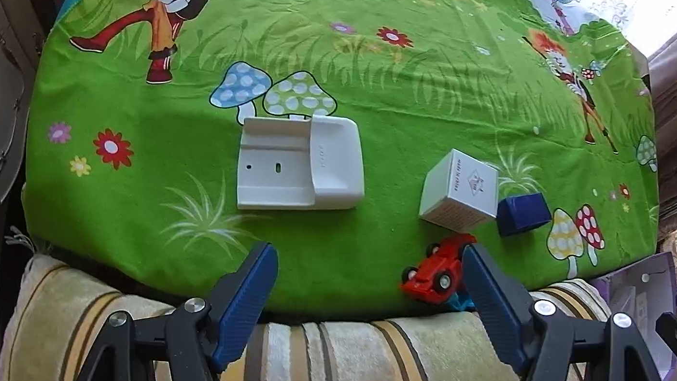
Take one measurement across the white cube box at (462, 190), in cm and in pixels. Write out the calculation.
Actual size ~ 5.4 cm
Edges: (449, 229), (474, 158)
Size in the image = sqrt((474 - 449)**2 + (229 - 158)**2) = 75 px
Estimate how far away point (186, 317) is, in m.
0.064
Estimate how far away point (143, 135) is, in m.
0.178
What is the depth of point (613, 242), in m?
0.268
